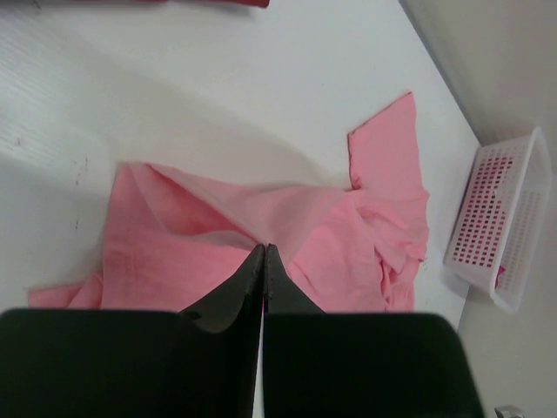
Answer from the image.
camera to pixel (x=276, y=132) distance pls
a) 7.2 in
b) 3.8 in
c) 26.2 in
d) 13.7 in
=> d
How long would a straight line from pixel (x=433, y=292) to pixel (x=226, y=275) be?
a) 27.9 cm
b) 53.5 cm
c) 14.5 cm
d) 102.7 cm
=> b
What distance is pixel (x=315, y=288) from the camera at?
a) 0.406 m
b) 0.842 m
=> a
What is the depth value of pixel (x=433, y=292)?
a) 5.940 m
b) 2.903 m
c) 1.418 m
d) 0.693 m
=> d
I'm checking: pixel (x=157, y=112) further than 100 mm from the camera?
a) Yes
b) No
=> a
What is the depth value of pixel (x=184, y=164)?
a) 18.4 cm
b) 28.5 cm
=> b
